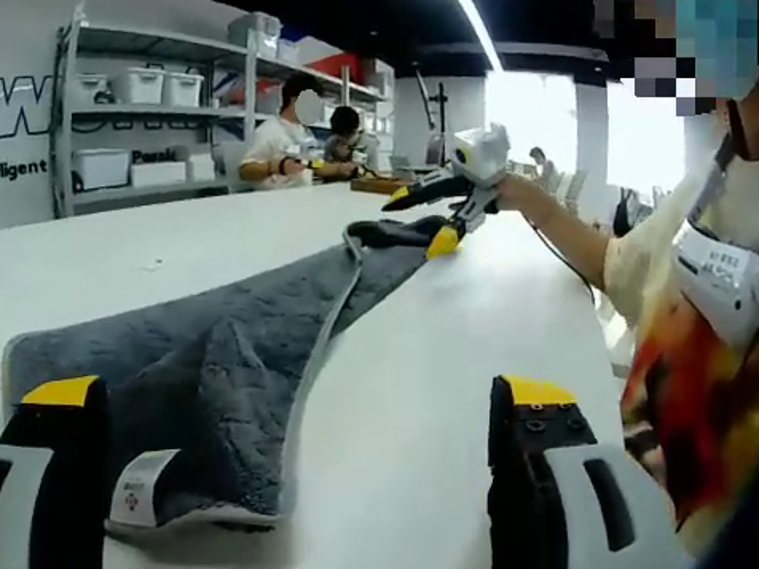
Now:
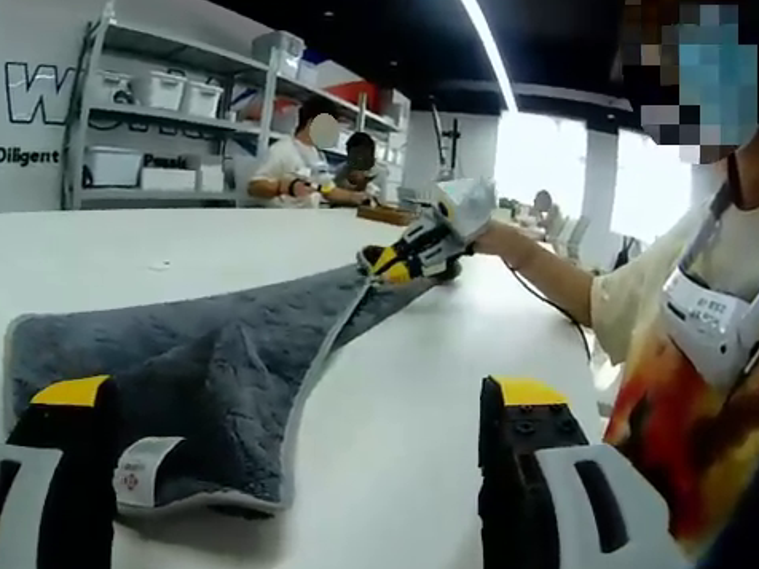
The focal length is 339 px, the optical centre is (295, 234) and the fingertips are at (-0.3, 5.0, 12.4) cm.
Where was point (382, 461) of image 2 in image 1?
[391, 454]
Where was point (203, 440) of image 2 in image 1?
[198, 451]
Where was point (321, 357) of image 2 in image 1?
[320, 346]
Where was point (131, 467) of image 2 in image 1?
[131, 486]
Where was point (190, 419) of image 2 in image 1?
[185, 429]
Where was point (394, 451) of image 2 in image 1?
[404, 441]
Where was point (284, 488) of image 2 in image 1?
[284, 495]
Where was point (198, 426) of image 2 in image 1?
[193, 436]
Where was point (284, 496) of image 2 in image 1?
[284, 504]
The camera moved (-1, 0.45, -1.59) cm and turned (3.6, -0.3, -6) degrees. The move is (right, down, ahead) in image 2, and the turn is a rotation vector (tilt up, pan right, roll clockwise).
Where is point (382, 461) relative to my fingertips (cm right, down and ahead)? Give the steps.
In image 1: (391, 454)
Lens distortion: significant, but it mostly cancels in the depth
With the camera's turn undone = (391, 454) rotated by (-3.6, 0.3, 6) degrees = (372, 495)
Parallax in y = 495 - 461 = 34 px
Pixels from centre = 495 - 234 = 261 px
Depth = (focal length · move down - pixels from centre · move ahead) / parallax = (339 · 0.45 - 261 · (-1.59)) / 34 = (152.55 - (-414.99)) / 34 = 567.54 / 34 = 16.7 cm
Right of the camera ≈ 5.3 cm
Down from the camera ≈ 13.9 cm
From the fingertips = (right, down, depth) - fingertips = (5.3, 13.9, 16.7) - (-0.3, 5.0, 12.4) = (5.6, 8.9, 4.3) cm
If I closed now, would that point be between the fingertips? no
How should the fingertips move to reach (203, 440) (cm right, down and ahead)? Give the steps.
In image 1: (198, 451)
Lens distortion: too large to triangulate
Depth ≈ 15.7 cm
Right of the camera ≈ -5.1 cm
Down from the camera ≈ 11.4 cm
From the fingertips = (right, down, depth) - fingertips = (-5.1, 11.4, 15.7) - (-0.3, 5.0, 12.4) = (-4.8, 6.4, 3.3) cm
If I closed now, would that point be between the fingertips? no
